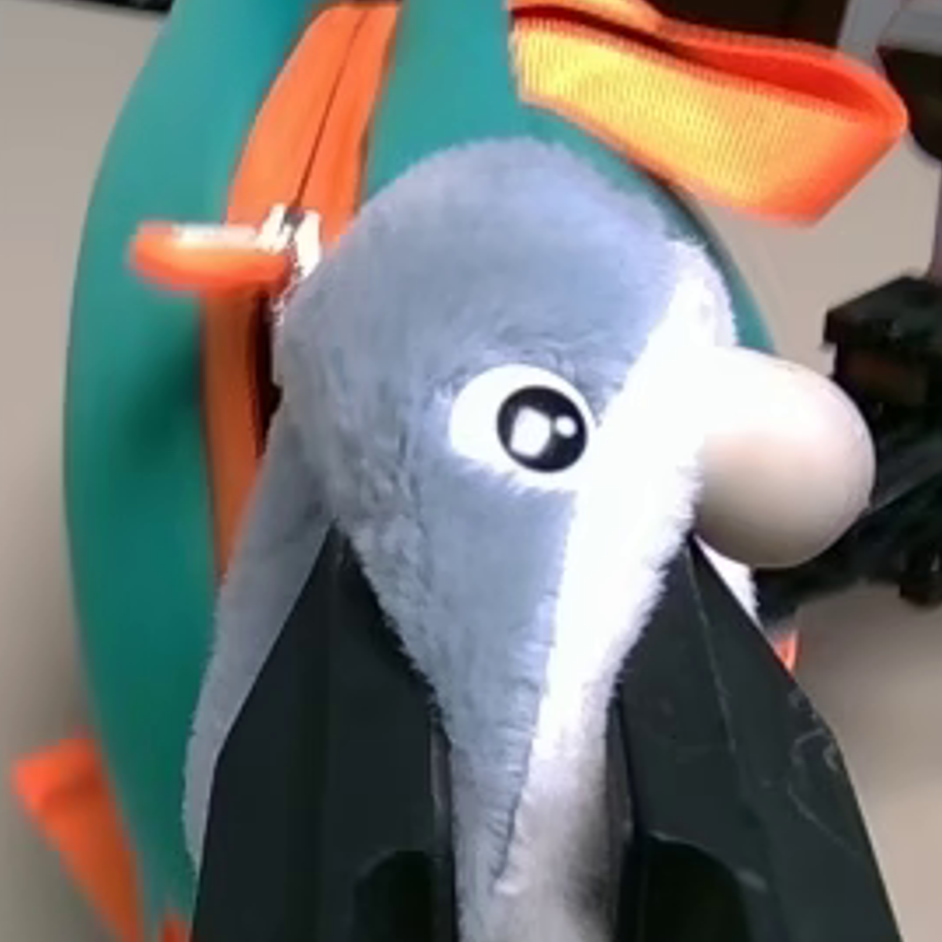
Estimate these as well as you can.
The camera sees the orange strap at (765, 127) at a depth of 23.6 centimetres.
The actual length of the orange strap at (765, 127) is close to 6.6 centimetres.
